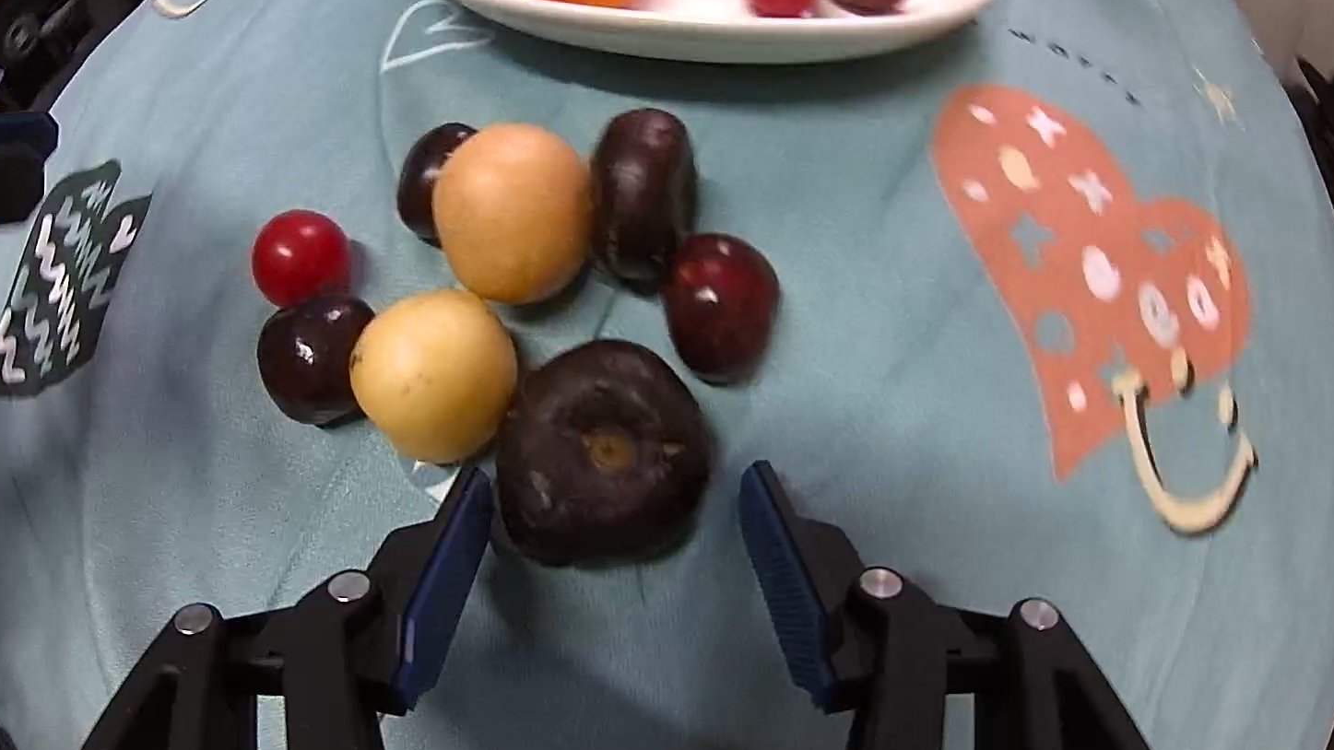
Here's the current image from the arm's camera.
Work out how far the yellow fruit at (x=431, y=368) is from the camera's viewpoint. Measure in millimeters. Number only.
108

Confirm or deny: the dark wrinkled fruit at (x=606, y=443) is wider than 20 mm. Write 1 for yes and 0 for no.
1

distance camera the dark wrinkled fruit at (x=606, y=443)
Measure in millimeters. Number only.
109

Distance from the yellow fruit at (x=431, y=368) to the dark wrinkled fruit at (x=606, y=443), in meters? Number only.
0.038

